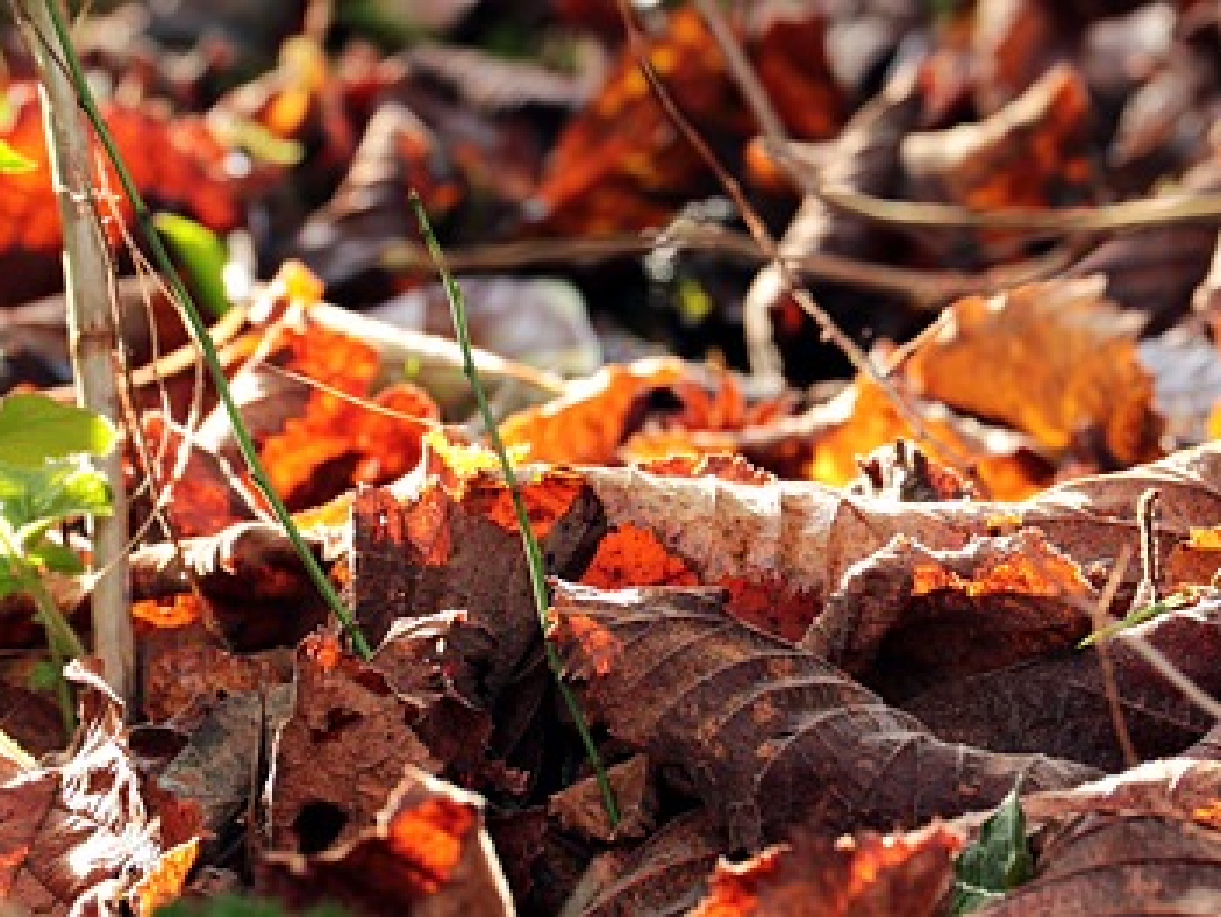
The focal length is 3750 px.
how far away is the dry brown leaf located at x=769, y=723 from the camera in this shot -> The dry brown leaf located at x=769, y=723 appears at a camera distance of 432 millimetres.
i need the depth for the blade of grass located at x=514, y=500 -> From the lens, the blade of grass located at x=514, y=500 is about 446 millimetres away.
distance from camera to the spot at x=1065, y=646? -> The depth of the spot at x=1065, y=646 is 450 millimetres.
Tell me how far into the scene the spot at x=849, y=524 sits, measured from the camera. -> Looking through the camera, the spot at x=849, y=524 is about 468 millimetres away.
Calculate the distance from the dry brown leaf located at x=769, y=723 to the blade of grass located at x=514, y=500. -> Taking depth into account, the dry brown leaf located at x=769, y=723 and the blade of grass located at x=514, y=500 are 42 millimetres apart.
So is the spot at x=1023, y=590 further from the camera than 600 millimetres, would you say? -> nope
